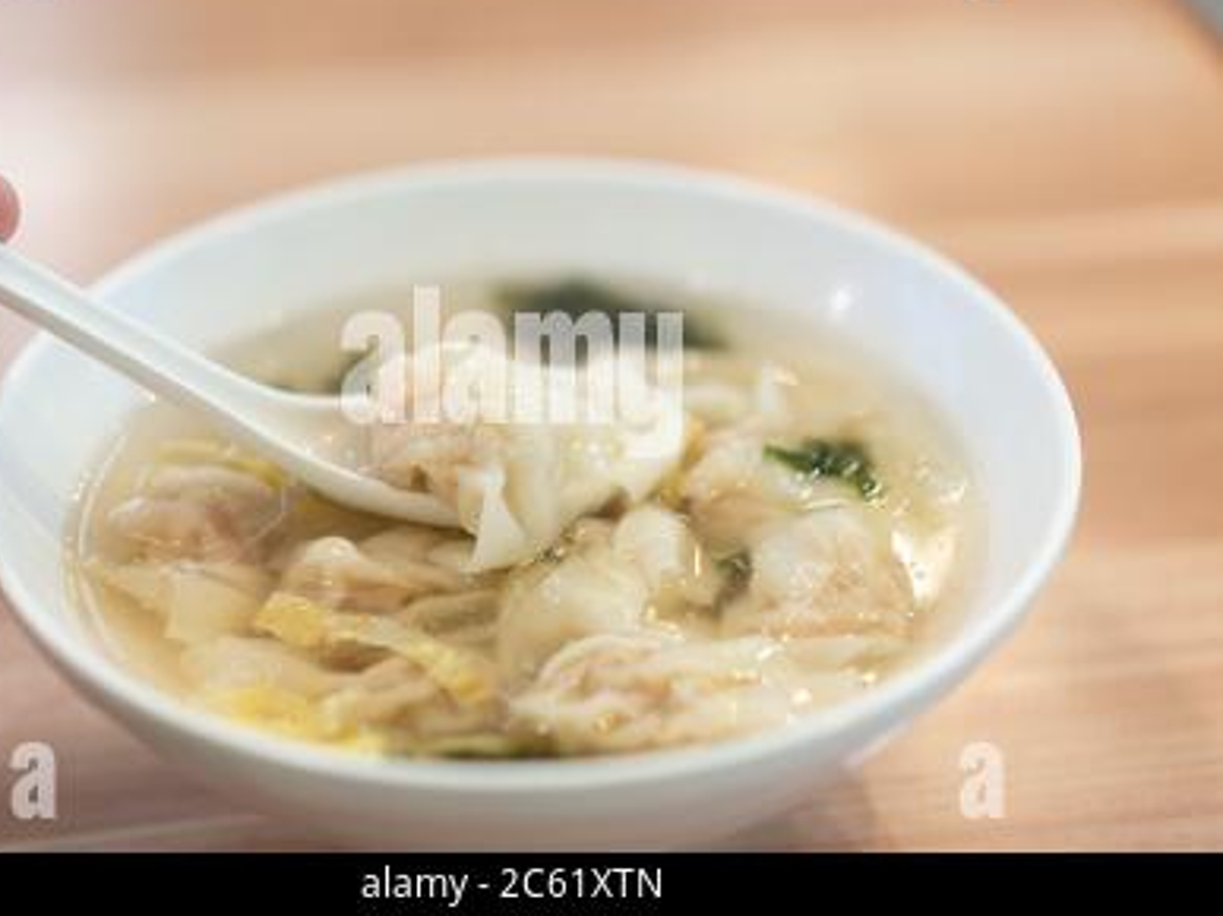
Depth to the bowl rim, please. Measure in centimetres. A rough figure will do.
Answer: 36 centimeters.
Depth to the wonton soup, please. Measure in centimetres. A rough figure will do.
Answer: 44 centimeters.
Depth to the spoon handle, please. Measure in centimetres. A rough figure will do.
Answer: 44 centimeters.
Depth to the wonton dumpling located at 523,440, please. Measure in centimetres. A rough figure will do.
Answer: 44 centimeters.
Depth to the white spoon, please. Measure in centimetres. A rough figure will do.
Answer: 44 centimeters.
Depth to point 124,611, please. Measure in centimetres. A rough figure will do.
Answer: 43 centimeters.
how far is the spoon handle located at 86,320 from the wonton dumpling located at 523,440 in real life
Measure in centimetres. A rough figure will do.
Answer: I'd say 8 centimeters.
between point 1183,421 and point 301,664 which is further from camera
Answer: Point 1183,421 is deeper.
